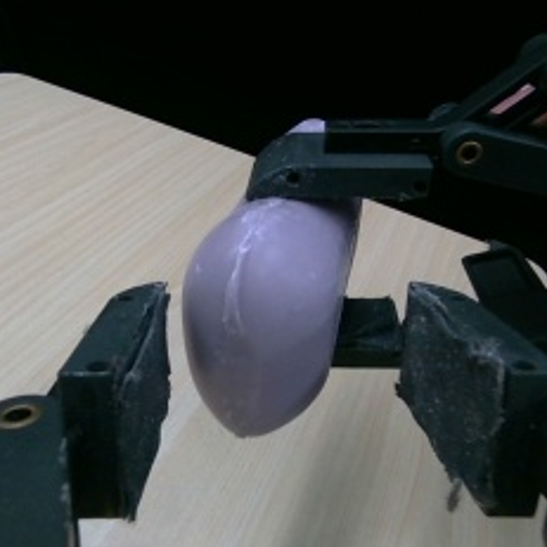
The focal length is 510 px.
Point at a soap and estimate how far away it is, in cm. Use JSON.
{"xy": [266, 311], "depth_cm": 10.7}
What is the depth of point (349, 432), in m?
0.279
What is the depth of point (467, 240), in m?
0.452
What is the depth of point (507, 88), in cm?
10.6
